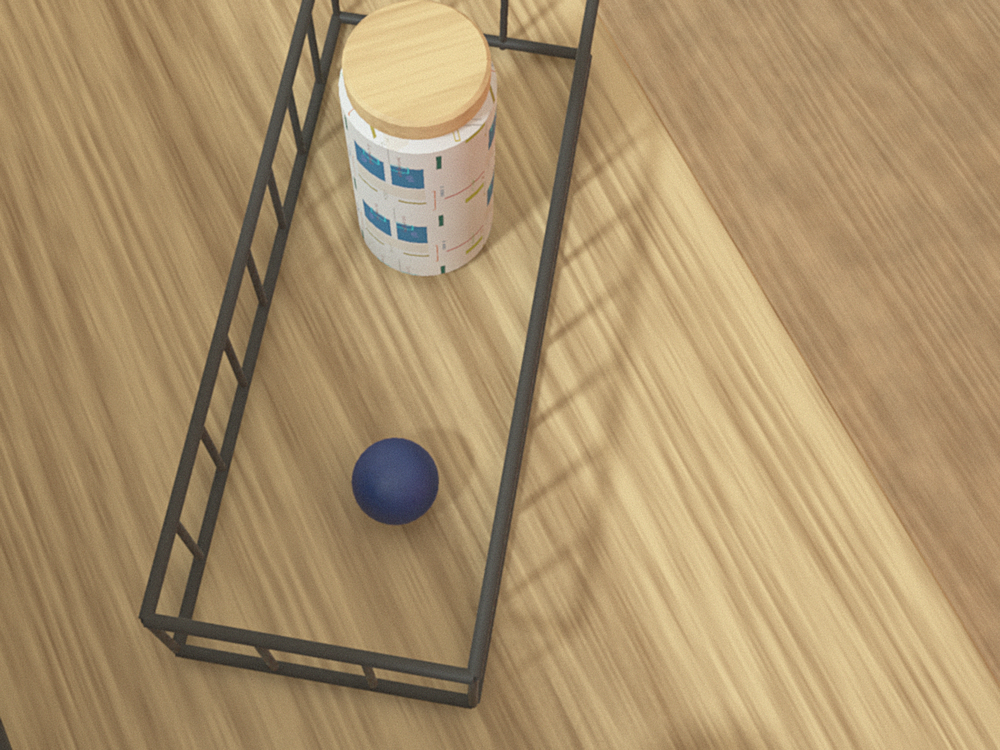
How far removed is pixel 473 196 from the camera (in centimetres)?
69.9

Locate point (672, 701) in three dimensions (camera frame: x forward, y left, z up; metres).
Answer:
(0.686, -0.082, -0.156)

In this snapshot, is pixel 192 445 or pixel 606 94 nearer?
pixel 192 445

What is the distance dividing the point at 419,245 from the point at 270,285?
8.7cm

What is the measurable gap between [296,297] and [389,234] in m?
0.070

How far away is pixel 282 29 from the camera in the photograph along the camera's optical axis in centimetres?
81.9

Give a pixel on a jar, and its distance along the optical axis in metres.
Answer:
[420,134], 0.629 metres

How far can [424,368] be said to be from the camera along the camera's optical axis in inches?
29.35

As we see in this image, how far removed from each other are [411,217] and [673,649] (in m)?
0.245

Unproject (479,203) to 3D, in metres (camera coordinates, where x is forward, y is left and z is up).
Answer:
(0.713, 0.010, 0.085)

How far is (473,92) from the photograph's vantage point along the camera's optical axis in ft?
2.059

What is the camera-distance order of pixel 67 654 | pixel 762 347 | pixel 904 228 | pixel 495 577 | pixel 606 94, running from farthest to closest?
1. pixel 904 228
2. pixel 606 94
3. pixel 762 347
4. pixel 67 654
5. pixel 495 577

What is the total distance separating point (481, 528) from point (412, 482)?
53mm

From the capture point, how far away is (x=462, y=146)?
64.6 centimetres

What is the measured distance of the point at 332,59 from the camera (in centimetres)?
80.6

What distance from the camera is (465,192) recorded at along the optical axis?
68.7cm

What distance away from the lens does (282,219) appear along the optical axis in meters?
0.755

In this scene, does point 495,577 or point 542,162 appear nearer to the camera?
point 495,577
